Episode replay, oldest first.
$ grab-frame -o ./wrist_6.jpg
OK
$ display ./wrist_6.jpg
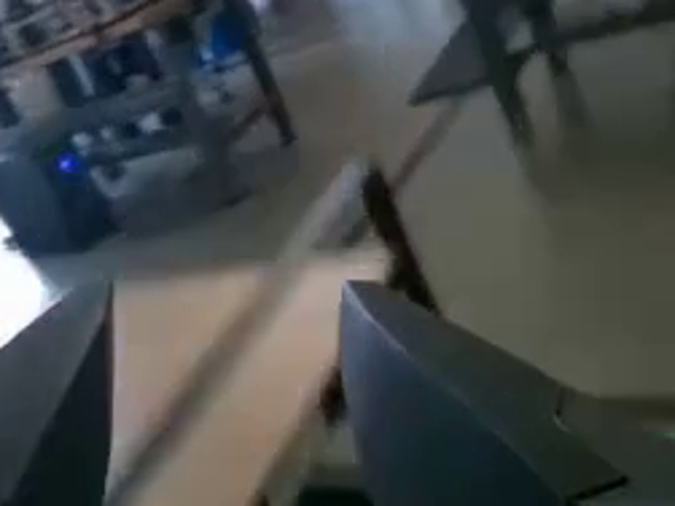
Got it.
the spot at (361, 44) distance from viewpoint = 4.57 m
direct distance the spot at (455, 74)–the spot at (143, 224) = 1.44 m
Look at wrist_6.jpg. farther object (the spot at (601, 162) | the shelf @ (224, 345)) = The spot at (601, 162)
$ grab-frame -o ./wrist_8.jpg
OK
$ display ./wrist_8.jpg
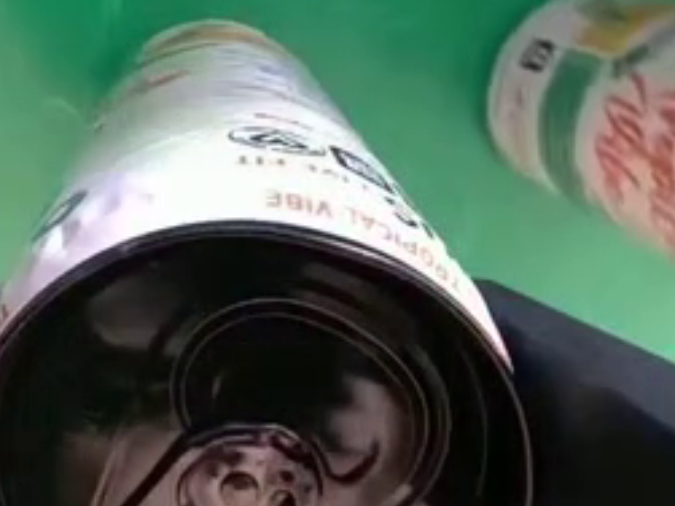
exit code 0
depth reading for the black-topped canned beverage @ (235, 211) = 0.08 m
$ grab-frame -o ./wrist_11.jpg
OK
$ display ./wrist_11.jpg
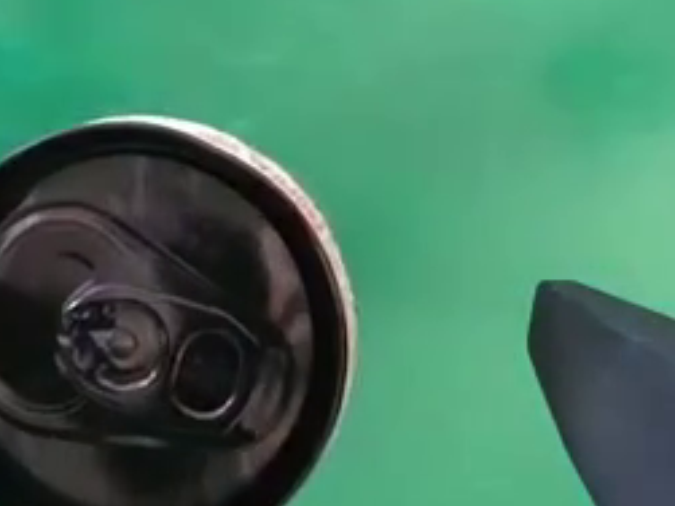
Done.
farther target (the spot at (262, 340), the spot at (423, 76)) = The spot at (423, 76)
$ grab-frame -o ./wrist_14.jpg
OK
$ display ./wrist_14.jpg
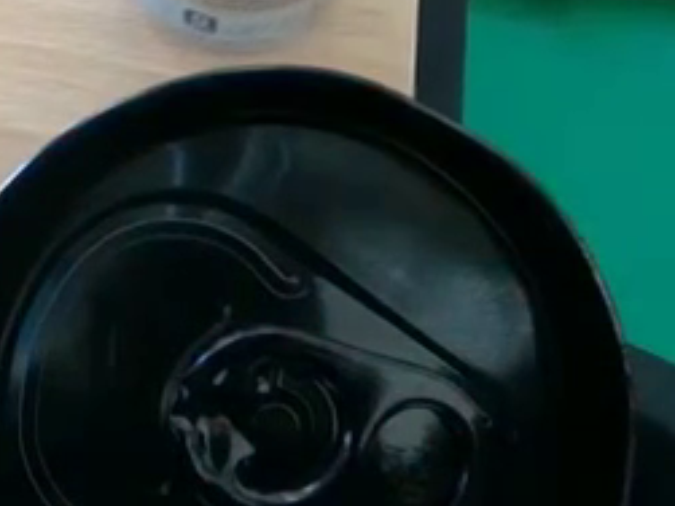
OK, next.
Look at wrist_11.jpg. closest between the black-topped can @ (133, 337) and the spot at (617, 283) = The black-topped can @ (133, 337)
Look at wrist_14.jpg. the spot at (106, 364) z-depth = 0.08 m
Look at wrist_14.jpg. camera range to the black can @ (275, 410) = 0.08 m
